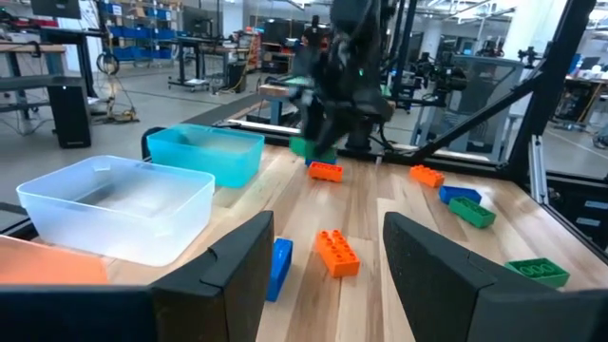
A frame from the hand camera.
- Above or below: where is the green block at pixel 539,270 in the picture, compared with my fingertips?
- below
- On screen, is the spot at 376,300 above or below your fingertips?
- below
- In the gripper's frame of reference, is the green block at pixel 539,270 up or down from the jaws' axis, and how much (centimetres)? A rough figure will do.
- down by 18 cm
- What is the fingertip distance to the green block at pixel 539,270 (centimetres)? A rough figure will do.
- 38 cm
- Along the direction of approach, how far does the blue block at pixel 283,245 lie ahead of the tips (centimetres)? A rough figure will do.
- 20 cm
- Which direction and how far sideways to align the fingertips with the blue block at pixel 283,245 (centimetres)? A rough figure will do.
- left by 4 cm
